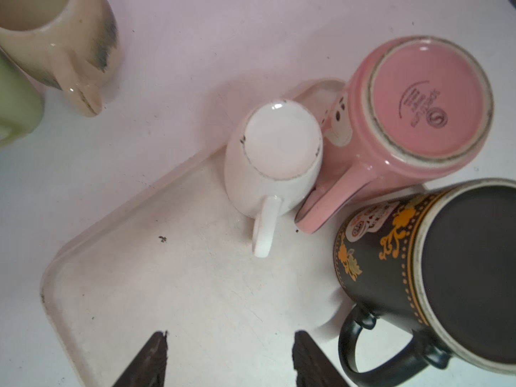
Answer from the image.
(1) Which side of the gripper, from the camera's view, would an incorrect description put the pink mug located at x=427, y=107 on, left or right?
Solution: left
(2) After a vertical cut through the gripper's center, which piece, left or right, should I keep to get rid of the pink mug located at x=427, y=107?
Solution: left
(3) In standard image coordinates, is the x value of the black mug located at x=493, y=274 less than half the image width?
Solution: no
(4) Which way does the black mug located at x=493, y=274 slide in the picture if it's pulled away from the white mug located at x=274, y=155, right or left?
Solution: right
